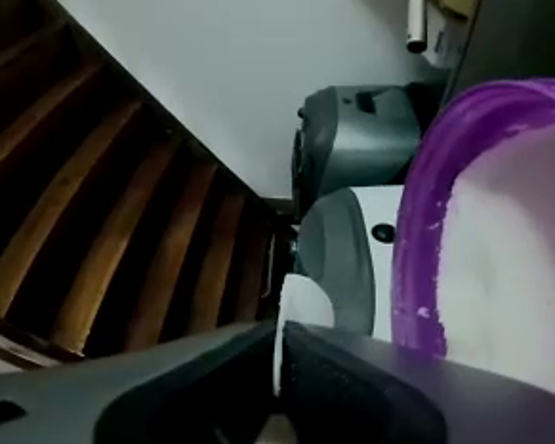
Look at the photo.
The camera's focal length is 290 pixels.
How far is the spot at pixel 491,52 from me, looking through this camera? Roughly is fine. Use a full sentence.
From where the picture was taken, the spot at pixel 491,52 is about 10 inches away.
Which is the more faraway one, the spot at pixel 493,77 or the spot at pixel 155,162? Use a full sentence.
Seen from the camera, of the spot at pixel 493,77 and the spot at pixel 155,162 the further one is the spot at pixel 155,162.
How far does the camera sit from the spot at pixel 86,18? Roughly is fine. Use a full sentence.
The spot at pixel 86,18 has a depth from the camera of 41 inches.
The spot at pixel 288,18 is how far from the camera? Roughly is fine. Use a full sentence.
The spot at pixel 288,18 appears at a camera distance of 42 inches.
